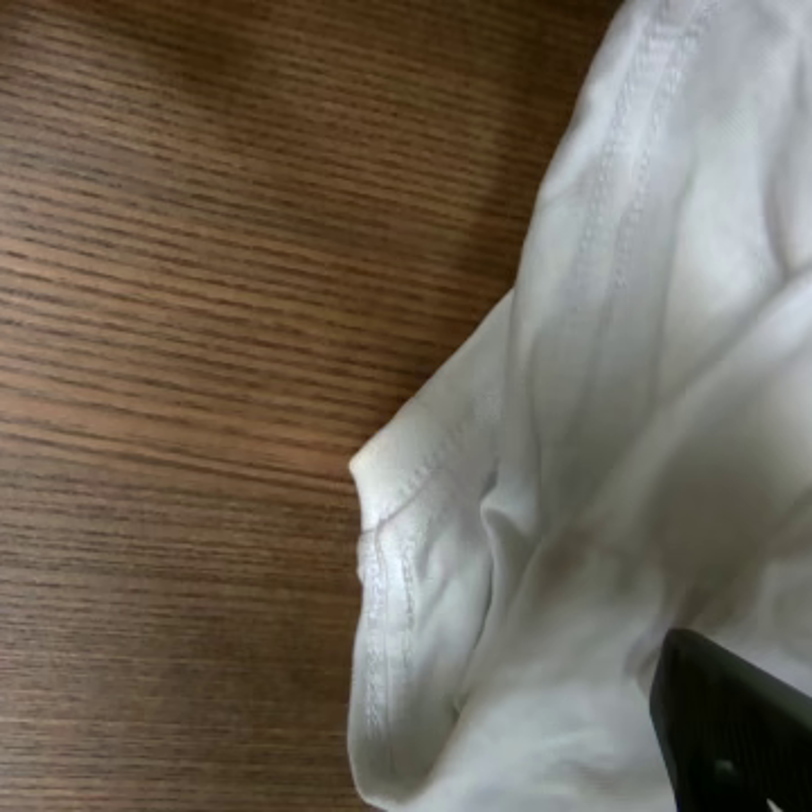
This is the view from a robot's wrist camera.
lateral/vertical alignment correction for the white cloth located at <718, 447>
Answer: right: 2.7 inches; up: 0.4 inches
how far till the fingertips are even with the white cloth located at <718, 447>
Answer: roughly 1.6 inches
